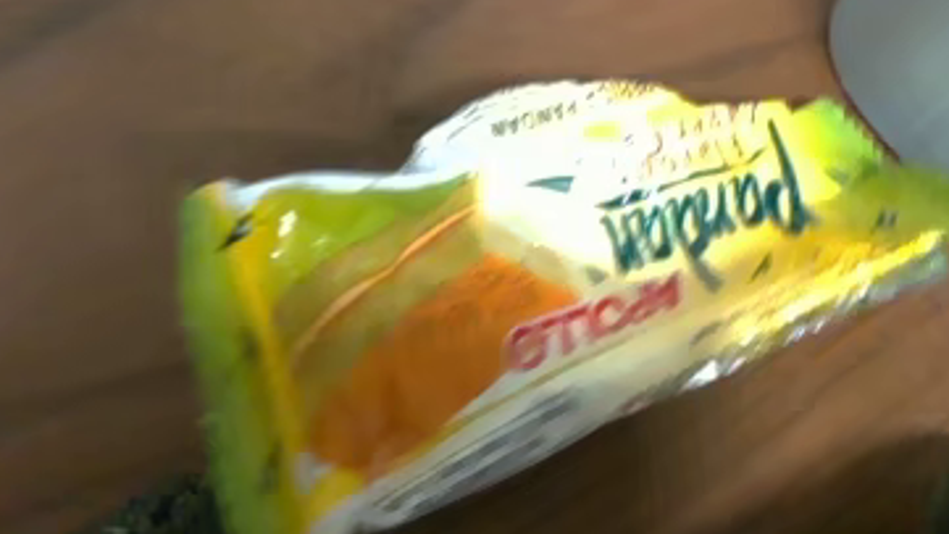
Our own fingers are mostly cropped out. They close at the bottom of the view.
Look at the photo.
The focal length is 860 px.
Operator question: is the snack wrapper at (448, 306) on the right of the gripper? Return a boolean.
False

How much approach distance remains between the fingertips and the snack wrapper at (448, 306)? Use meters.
Approximately 0.036 meters

